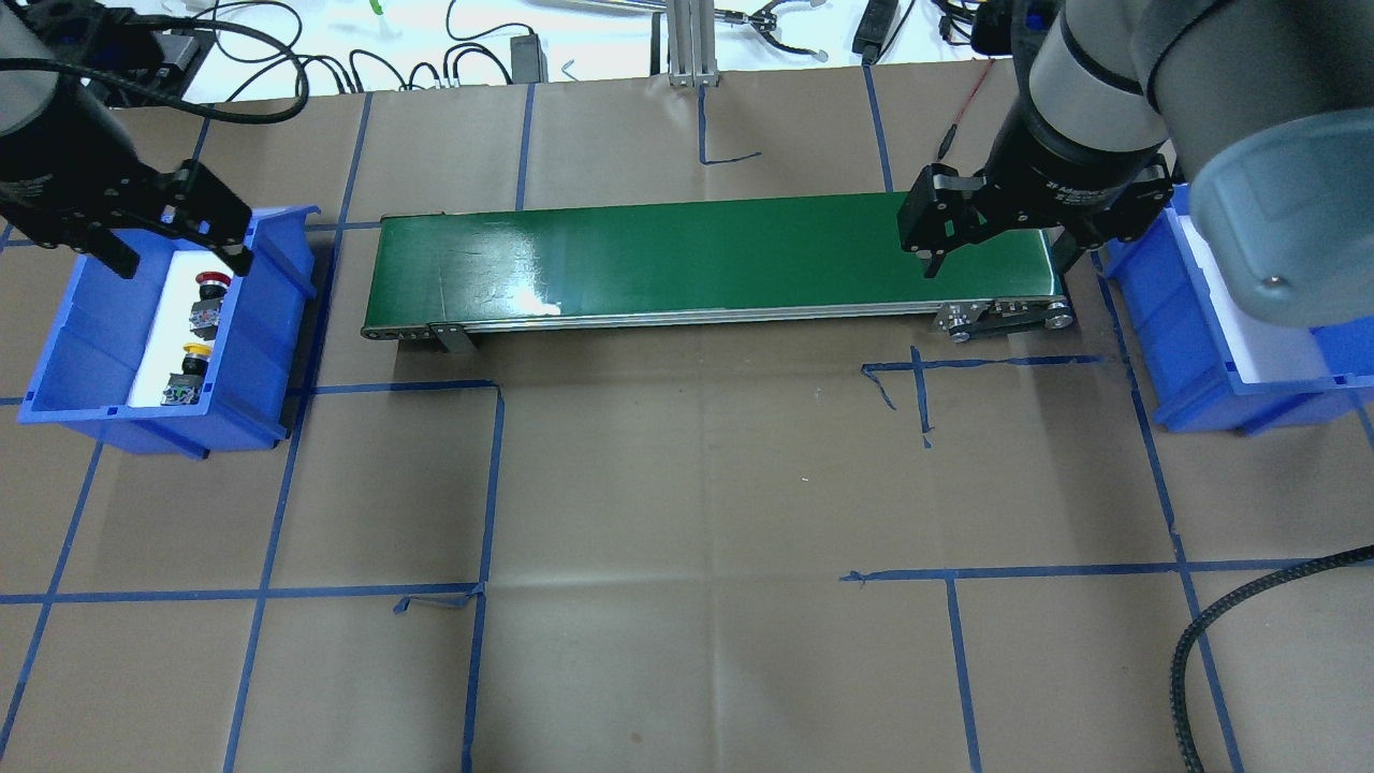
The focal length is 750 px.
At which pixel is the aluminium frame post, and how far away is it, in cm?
(690, 24), 97.4 cm
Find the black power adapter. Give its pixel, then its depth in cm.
(529, 66), 120.0 cm
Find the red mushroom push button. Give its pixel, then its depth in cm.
(213, 286), 90.0 cm
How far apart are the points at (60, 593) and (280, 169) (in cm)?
59.0
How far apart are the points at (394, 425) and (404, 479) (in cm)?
6.9
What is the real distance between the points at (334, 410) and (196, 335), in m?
0.192
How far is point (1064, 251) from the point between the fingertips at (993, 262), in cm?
4.6
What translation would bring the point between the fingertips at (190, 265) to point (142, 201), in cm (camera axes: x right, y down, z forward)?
2.6, -2.8, -8.6
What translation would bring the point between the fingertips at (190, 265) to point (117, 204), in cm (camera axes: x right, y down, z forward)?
1.3, -2.5, -9.0
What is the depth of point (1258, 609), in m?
0.746
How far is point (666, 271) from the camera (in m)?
0.867
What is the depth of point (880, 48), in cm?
116.4
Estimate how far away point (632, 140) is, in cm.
103.9
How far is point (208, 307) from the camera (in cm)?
88.8
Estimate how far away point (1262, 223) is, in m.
0.232
